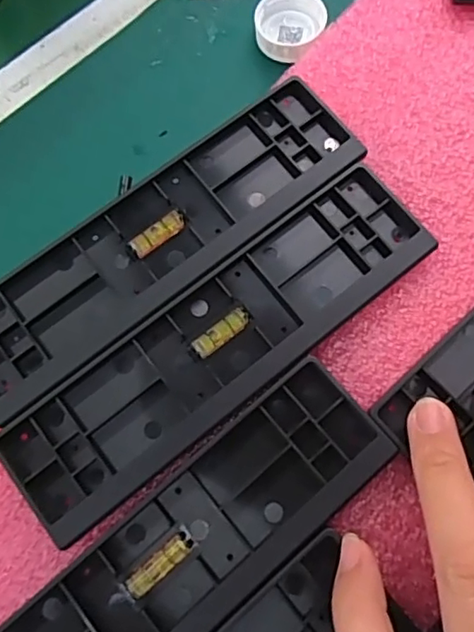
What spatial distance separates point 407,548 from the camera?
184mm

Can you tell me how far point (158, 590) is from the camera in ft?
0.58

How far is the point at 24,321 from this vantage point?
194 millimetres

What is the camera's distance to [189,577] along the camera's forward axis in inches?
6.93

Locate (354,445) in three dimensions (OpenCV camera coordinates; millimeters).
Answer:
(38, 41, 183)

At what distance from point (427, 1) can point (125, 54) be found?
5.13 inches

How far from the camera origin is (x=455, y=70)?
0.733ft

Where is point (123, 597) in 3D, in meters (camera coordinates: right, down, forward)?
(-0.034, 0.085, 0.176)

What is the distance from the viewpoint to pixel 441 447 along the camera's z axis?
168 millimetres

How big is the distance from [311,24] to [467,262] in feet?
0.42

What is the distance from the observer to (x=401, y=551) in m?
0.18

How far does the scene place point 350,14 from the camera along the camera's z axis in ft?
0.75

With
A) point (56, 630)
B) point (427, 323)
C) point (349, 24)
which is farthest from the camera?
point (349, 24)

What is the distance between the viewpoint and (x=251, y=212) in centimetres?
20.2

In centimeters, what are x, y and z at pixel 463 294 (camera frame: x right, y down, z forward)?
(8.1, -0.8, 20.2)

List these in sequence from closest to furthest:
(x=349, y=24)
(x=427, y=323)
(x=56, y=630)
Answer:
(x=56, y=630) < (x=427, y=323) < (x=349, y=24)

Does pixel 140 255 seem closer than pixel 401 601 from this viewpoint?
No

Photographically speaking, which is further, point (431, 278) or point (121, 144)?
point (121, 144)

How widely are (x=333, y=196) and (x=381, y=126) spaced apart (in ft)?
0.13

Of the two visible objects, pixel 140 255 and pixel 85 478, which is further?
pixel 140 255

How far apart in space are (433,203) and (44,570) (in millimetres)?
184

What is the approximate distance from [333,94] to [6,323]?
15.0 cm

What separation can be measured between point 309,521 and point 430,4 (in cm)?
20.9
